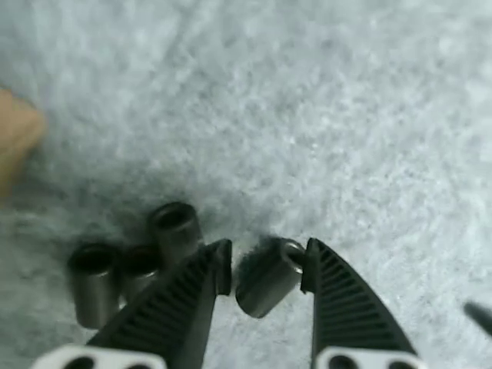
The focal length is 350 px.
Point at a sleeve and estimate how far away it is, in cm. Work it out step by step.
Location: (265, 283)
Endpoints: (249, 253), (287, 294)
Span in the image = √((287 − 249)² + (294 − 253)²) = 56 px
Actual span ≈ 2.4 cm
Distance = focal length × actual span ÷ span in the image = 350 × 2.4 ÷ 56 = 15.0 cm
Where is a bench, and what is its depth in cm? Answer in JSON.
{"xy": [345, 115], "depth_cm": 11.7}
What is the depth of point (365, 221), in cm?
14.2
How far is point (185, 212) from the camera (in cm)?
13.4
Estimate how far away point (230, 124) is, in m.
0.12
